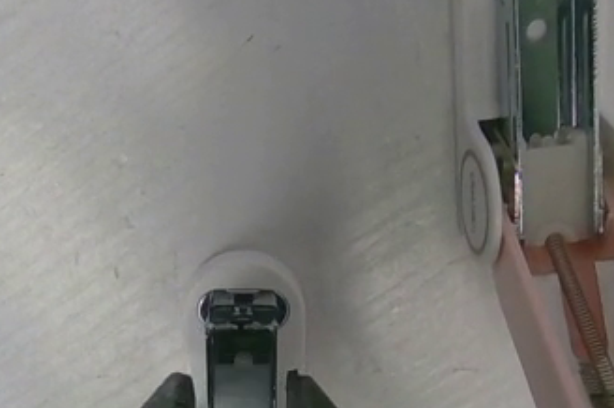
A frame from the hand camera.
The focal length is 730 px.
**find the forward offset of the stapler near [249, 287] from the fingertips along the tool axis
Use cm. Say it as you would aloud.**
two centimetres

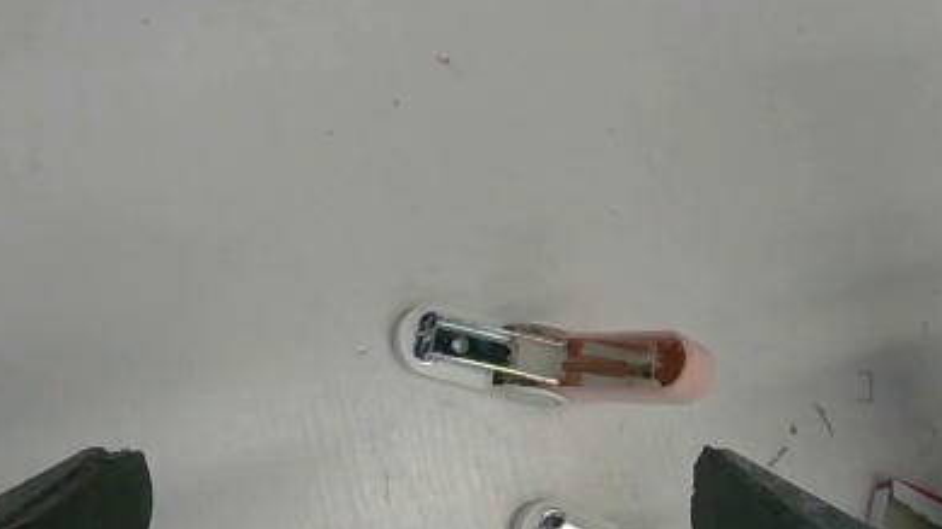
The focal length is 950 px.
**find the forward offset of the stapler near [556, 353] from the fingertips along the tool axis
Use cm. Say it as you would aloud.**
fourteen centimetres

